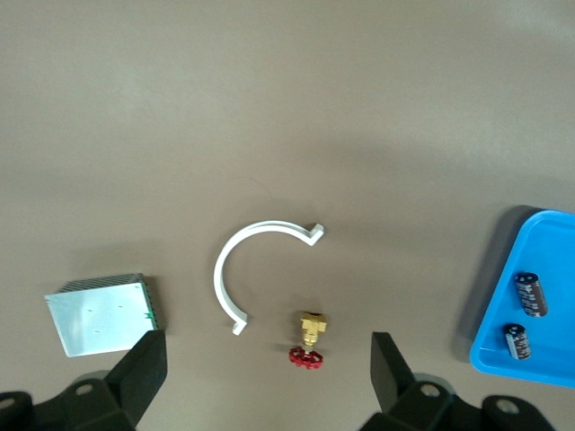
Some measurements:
Input: is the tray at column 543, row 260 further away than 22 cm from cam
Output: yes
Input: Tell me the distance between the camera and the spot at pixel column 59, row 186. Answer in cm.
Output: 46 cm
Input: What's the range from the camera to the spot at pixel column 194, row 245, in cm?
Output: 49 cm
Input: Would the spot at pixel column 34, row 42 be farther from the viewpoint than the spot at pixel column 52, row 377?
Output: no
Input: How far is the spot at pixel column 336, row 58 from me, looking through this camera, in cm?
Output: 43 cm
Input: The spot at pixel column 530, row 215 is how far from the camera, in cm?
Output: 50 cm
